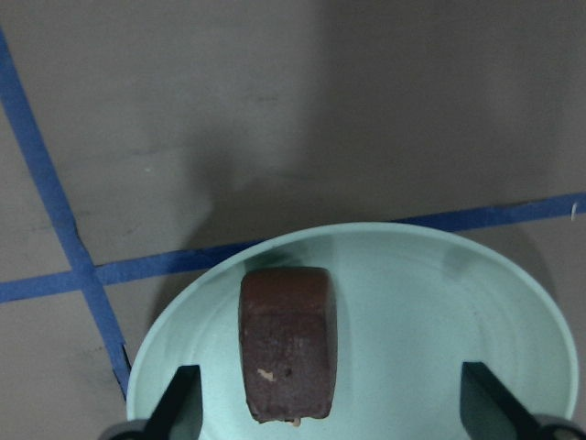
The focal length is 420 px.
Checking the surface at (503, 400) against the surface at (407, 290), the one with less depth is the surface at (503, 400).
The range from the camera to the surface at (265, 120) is 0.162 m.
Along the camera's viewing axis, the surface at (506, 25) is 0.151 m out.
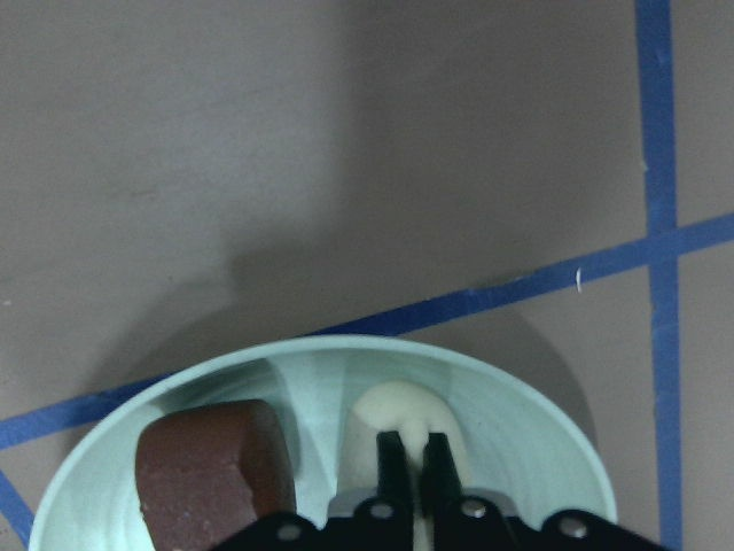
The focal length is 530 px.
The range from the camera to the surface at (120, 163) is 0.147 m.
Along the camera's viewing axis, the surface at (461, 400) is 0.176 m out.
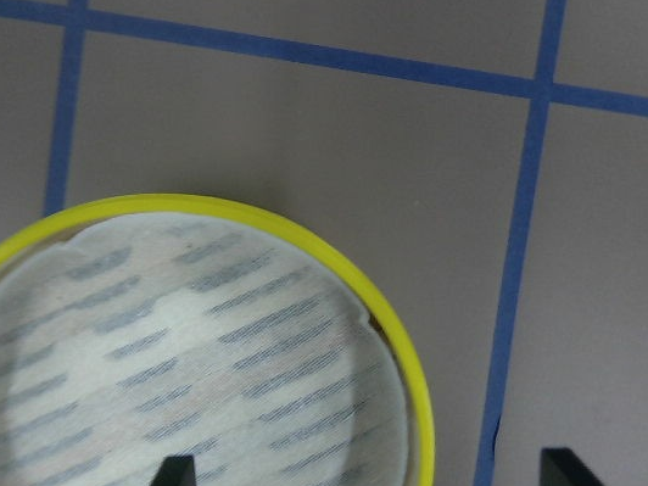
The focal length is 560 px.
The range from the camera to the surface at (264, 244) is 0.258 m.
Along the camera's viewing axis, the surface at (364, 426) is 0.264 m out.
